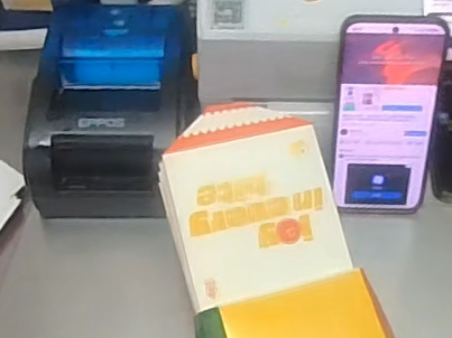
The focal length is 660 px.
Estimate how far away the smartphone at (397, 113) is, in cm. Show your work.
Edges: (396, 15), (383, 210)
Physical span across the line of sight ≈ 15.1 cm
Span in the image = √((396 − 383)² + (210 − 15)²) = 195 px
Depth = focal length × physical span / span in the image = 660 × 15.1 / 195 = 51.1 cm
